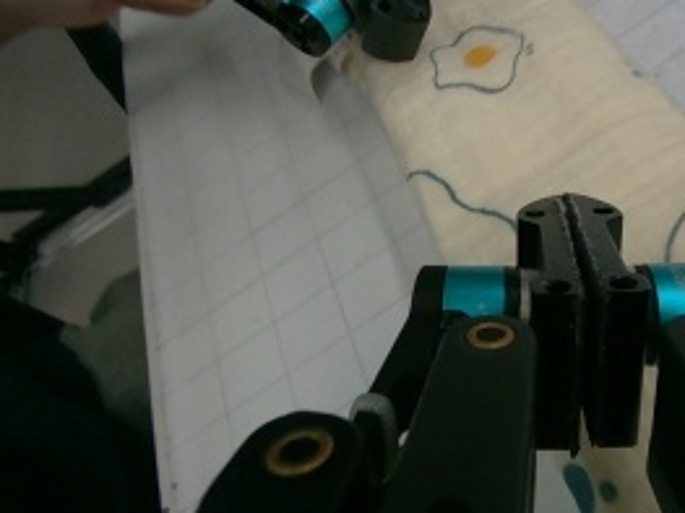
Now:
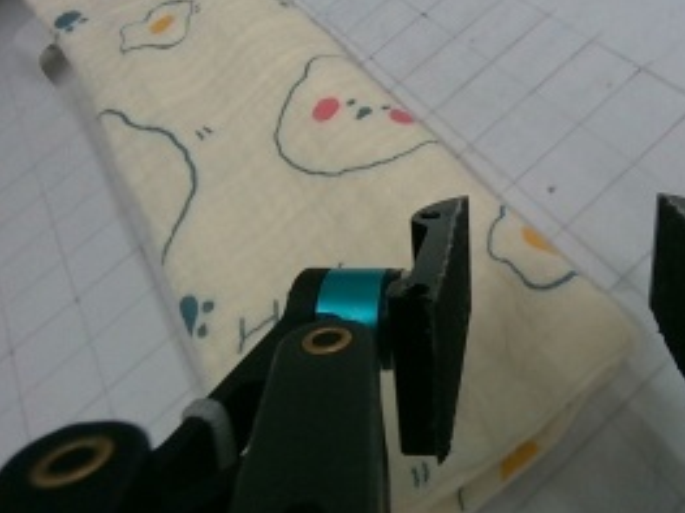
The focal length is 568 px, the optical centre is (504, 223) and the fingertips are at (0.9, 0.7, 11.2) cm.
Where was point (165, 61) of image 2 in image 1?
[490, 111]
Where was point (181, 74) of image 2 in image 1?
[512, 136]
